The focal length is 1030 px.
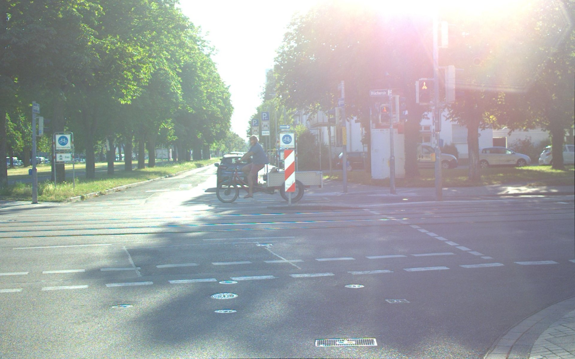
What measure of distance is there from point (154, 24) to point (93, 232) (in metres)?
30.6

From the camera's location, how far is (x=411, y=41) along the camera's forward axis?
121 ft

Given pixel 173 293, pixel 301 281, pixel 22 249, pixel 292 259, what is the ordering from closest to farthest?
1. pixel 173 293
2. pixel 301 281
3. pixel 292 259
4. pixel 22 249

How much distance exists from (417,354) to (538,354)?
35.4 inches

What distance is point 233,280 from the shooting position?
38.8 feet

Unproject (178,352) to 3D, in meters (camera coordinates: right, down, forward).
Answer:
(-0.83, 1.35, 7.87)

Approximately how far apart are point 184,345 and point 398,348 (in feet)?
5.57

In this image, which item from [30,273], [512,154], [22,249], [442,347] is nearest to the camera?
[442,347]

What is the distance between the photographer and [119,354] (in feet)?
25.8

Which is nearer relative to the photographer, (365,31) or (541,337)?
(541,337)

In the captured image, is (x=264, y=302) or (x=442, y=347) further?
(x=264, y=302)

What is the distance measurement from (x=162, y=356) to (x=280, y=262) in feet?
18.7

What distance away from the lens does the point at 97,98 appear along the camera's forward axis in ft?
194

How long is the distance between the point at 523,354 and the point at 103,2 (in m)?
39.4

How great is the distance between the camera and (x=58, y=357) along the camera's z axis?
25.6 ft

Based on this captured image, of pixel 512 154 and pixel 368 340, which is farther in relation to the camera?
pixel 512 154

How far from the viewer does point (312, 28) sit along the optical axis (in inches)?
1985

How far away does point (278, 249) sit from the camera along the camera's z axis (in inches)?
585

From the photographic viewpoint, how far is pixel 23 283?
11938 millimetres

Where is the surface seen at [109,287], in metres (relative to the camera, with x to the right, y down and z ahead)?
(-2.00, 1.25, 11.63)

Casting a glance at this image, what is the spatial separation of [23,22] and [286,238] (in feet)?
78.2

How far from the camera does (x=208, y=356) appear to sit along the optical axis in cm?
774

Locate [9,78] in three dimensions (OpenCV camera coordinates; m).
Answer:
(-9.66, -3.40, 35.93)
